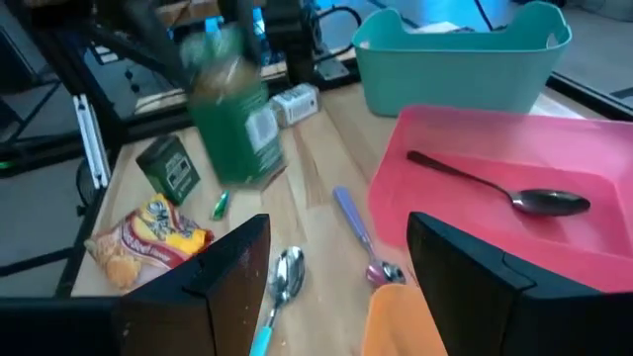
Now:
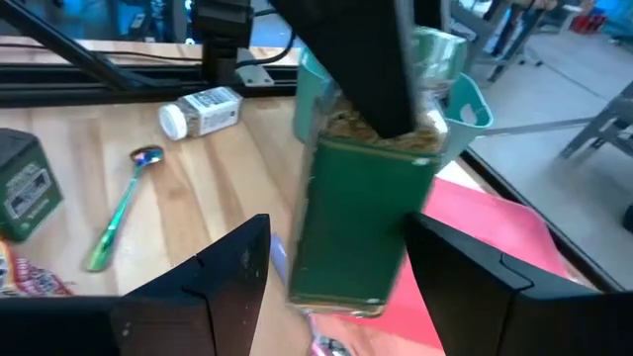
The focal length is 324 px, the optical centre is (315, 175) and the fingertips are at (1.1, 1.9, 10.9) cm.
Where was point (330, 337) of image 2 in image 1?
[387, 261]
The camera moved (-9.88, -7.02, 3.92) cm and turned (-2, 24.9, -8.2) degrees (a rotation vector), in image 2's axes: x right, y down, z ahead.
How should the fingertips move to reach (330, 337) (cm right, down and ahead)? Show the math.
Same point in image 1: (387, 261)
Lens distortion: small
With the camera's turn undone = (387, 261) rotated by (2, -24.9, 8.2) degrees = (232, 249)
Disparity in x = 232 - 330 = -98 px
Pixels from centre = 232 - 315 = -83 px
Depth = (focal length × move right - pixels from centre × move ahead) / disparity = (324 × (-9.88) - (-83) × 3.92) / (-98) = (-3201.12 - (-325.36)) / (-98) = -2875.76 / (-98) = 29.3 cm
Right of the camera = (x - centre x) × depth / focal length = (330 - 315) × 29.3 / 324 = 1.4 cm
Down from the camera = (y - centre y) × depth / focal length = (337 - 175) × 29.3 / 324 = 14.7 cm
Offset = (right, down, depth) - fingertips = (1.4, 14.7, 29.3) - (1.1, 1.9, 10.9) = (0.3, 12.8, 18.4) cm
Would the fingertips close on that exact spot? no
